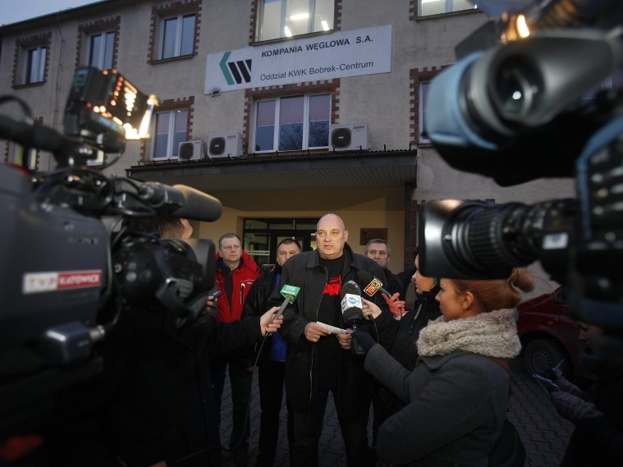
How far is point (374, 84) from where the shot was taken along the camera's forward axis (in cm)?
830

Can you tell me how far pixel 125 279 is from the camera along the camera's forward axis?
1018 millimetres

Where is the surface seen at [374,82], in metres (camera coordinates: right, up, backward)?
(1.36, 3.26, -8.31)

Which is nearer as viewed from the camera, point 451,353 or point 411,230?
point 451,353

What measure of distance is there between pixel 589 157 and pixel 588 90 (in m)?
0.11

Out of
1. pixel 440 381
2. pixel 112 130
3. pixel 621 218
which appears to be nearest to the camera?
pixel 621 218

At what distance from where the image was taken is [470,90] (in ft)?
2.39

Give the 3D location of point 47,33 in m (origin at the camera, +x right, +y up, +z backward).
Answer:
(-7.77, 5.89, -11.46)

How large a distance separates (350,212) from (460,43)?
26.0 feet

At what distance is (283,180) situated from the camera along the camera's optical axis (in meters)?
8.48

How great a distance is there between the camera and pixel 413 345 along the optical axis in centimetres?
225

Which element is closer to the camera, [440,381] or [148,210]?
[148,210]

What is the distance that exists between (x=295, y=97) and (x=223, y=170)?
2.73m

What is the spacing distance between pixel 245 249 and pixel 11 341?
30.4ft

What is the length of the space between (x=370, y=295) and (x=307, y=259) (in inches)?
22.8

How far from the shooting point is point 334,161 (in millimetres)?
7159

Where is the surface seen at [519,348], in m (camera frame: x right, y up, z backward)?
(0.84, -0.47, -1.56)

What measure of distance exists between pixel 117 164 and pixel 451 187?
8.48 m

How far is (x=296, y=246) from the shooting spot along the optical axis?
15.2 ft

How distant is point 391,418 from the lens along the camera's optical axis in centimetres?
153

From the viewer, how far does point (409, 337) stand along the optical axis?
2.41 m

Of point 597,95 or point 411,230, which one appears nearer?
point 597,95

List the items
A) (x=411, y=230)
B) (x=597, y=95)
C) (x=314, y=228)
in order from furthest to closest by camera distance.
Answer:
1. (x=314, y=228)
2. (x=411, y=230)
3. (x=597, y=95)
